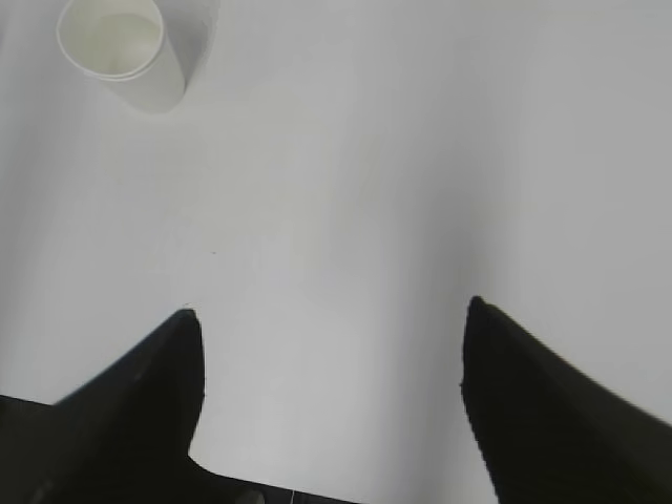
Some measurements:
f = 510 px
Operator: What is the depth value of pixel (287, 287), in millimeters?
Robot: approximately 434 mm
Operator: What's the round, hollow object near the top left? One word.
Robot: Cup
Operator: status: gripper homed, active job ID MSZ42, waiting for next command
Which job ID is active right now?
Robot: Job ID MSZ42
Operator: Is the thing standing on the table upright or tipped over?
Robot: It's standing upright.
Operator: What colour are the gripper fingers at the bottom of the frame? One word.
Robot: Black
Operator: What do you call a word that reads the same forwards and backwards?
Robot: A palindrome
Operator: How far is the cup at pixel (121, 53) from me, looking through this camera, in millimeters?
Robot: approximately 455 mm
